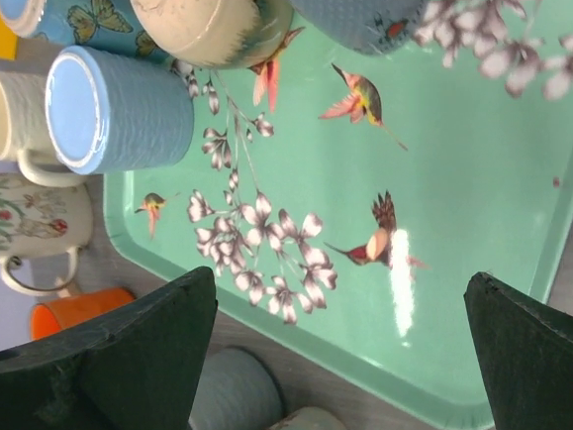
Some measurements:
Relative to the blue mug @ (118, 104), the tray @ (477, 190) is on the right in the image.
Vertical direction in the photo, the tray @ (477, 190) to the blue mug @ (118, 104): up.
